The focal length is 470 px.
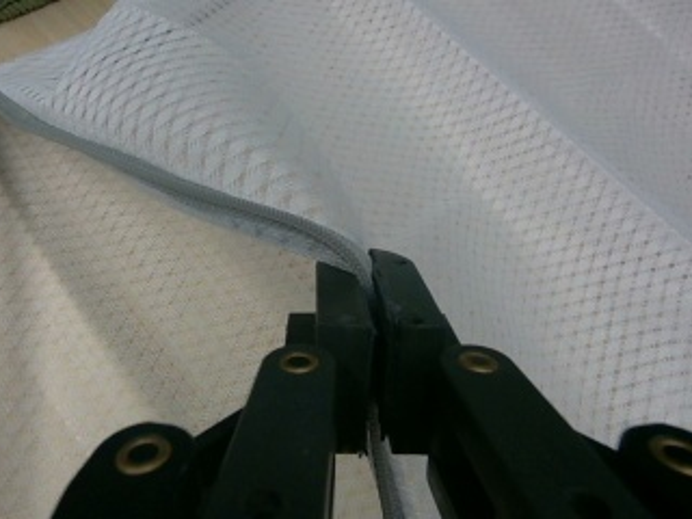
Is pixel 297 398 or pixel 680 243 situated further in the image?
pixel 680 243

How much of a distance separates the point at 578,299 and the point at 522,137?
0.084 meters

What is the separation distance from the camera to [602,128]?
265mm

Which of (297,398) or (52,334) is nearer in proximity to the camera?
(297,398)

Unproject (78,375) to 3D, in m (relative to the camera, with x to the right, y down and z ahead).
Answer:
(-0.098, 0.042, 0.165)

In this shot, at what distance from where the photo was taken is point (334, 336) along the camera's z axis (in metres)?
0.080

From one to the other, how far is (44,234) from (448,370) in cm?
17.7

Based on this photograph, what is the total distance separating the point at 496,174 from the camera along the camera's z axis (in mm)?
239

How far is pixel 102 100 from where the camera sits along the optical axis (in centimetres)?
16.2

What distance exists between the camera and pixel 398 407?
0.262 ft

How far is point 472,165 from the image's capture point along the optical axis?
24.1cm

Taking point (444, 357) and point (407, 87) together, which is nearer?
point (444, 357)

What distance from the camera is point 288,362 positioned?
73mm

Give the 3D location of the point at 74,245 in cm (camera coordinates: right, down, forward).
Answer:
(-10.9, -0.6, 18.1)

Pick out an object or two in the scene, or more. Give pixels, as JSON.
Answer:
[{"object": "mesh laundry bag", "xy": [563, 217]}]

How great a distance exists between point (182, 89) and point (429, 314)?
12.9cm

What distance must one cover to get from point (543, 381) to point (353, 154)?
136 mm

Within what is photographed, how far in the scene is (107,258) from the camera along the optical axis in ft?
0.592
